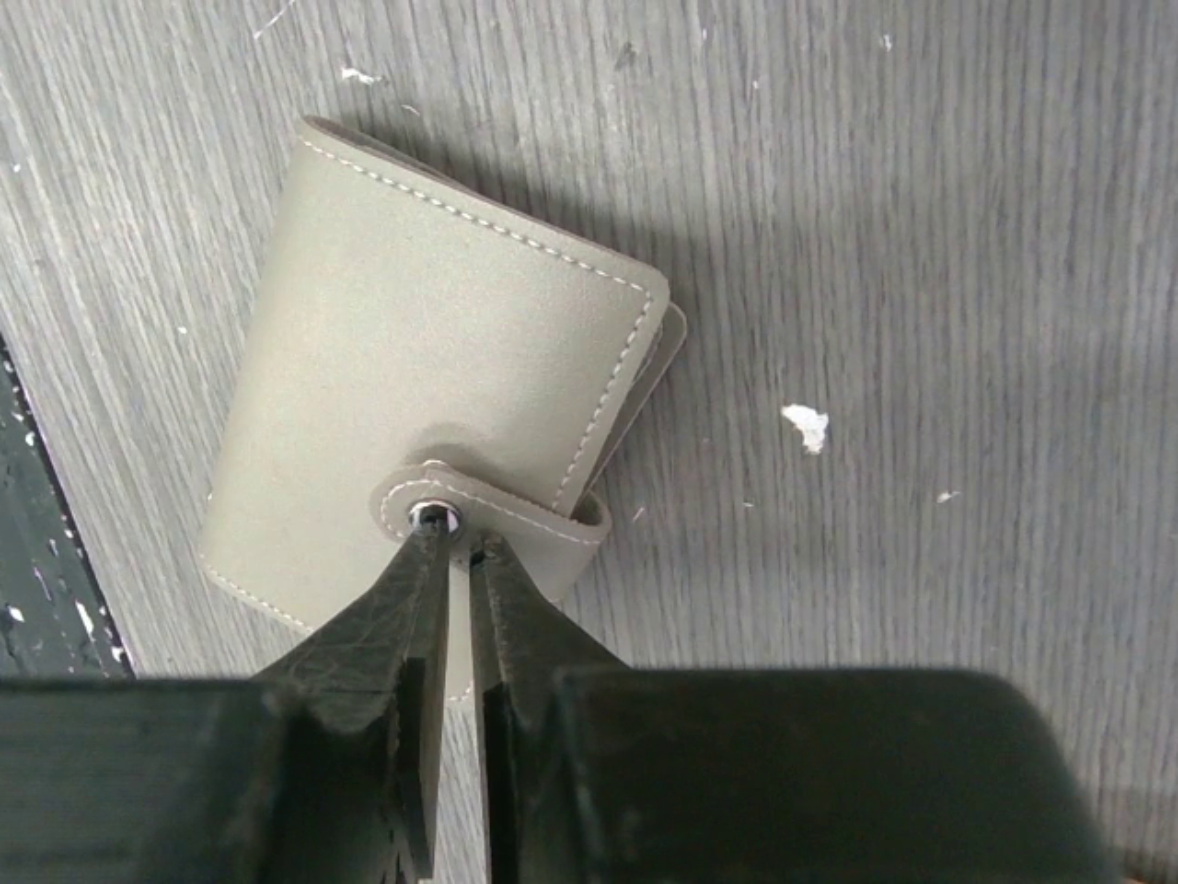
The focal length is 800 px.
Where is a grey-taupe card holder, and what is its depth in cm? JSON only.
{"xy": [462, 339], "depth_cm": 13.6}
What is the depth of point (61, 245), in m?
0.187
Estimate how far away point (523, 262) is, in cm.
12.9
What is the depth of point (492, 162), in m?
0.147
